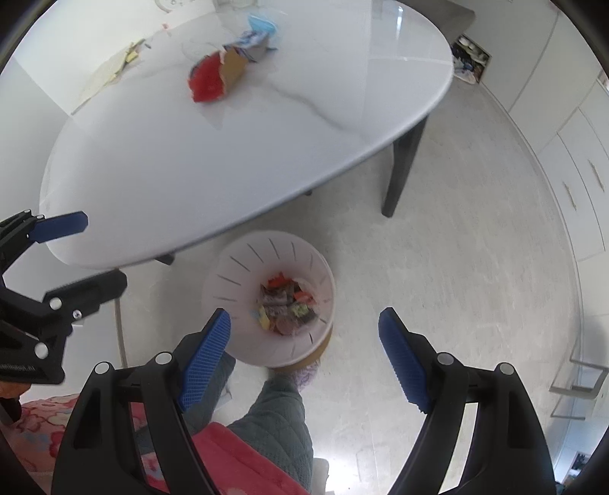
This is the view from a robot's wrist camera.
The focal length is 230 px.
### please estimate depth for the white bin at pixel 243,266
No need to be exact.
52 cm

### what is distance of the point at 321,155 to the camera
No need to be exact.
21 cm

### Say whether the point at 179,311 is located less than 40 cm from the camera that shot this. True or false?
False

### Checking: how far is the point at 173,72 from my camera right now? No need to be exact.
31 cm

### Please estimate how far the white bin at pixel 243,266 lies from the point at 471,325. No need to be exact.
96 cm

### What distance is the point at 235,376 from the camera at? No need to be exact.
87 cm

